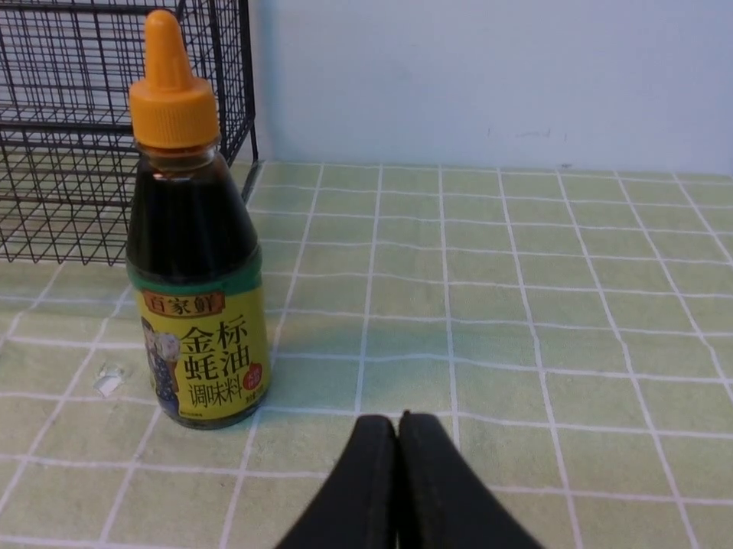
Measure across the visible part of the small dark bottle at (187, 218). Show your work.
True size ≈ 4.5 cm
Endpoints: (129, 231), (244, 207)
Apparent size = sqrt((244 - 129)^2 + (231 - 207)^2) = 117 px
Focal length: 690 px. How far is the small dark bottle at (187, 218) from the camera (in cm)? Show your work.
Distance = focal length * true size / apparent size = 690 * 4.5 / 117 = 26.5 cm
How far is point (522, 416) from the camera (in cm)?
33.3
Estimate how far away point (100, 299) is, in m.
0.399
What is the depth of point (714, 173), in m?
0.568
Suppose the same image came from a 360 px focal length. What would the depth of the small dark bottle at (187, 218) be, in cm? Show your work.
Distance = focal length * true size / apparent size = 360 * 4.5 / 117 = 13.8 cm
